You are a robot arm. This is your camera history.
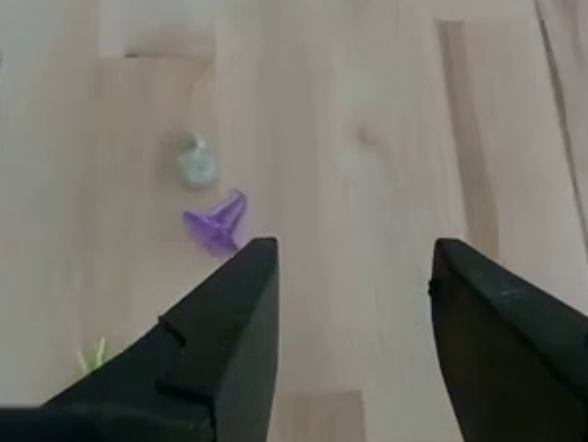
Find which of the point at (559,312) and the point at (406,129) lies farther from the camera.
The point at (406,129)

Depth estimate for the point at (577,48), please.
25.1 cm

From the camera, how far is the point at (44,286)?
21.4 cm

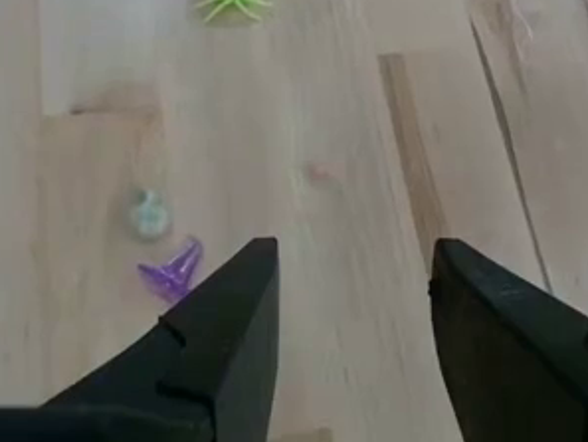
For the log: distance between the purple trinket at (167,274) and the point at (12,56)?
10.4 cm

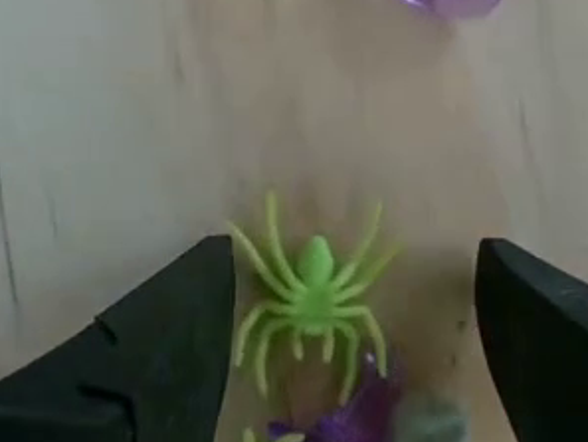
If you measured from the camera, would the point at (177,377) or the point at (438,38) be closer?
The point at (177,377)

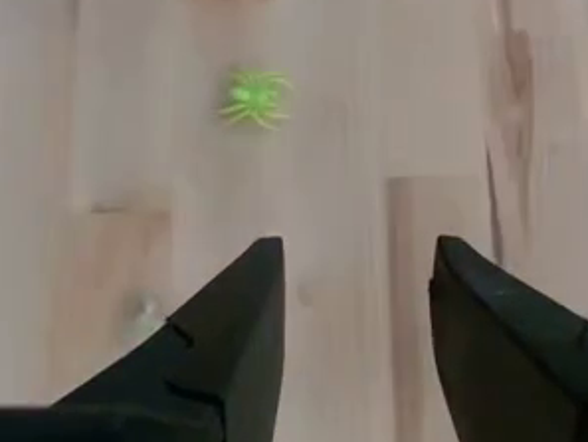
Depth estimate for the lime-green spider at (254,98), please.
26.9 cm

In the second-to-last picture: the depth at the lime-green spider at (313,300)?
10.6 cm

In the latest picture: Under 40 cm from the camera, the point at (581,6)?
Yes

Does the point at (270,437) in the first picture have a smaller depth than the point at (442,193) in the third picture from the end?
Yes

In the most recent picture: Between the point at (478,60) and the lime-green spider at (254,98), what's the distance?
9.8 cm

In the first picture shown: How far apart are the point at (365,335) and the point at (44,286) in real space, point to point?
10.7 cm

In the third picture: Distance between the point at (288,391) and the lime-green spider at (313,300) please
1.6 cm

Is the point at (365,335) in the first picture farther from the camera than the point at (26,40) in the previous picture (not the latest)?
Yes

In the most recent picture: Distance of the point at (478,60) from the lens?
27.2 cm

